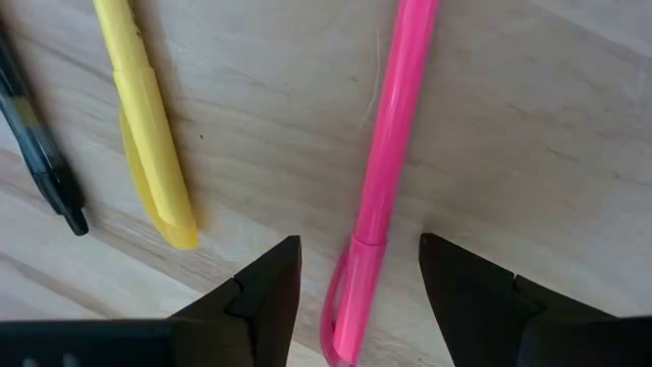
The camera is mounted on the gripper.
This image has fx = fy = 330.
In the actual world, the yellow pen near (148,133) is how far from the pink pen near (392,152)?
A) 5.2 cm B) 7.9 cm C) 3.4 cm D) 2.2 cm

B

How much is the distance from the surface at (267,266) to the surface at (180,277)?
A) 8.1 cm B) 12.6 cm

A

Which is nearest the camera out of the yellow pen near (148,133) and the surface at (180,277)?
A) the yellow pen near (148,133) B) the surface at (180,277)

A

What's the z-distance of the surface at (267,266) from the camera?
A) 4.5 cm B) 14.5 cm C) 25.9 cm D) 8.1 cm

D

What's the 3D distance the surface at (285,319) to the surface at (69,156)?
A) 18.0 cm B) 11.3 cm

B

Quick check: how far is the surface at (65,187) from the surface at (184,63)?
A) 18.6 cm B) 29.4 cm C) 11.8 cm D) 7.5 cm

D

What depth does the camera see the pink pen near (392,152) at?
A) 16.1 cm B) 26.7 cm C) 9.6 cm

C

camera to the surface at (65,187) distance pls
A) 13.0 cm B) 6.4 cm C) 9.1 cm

A

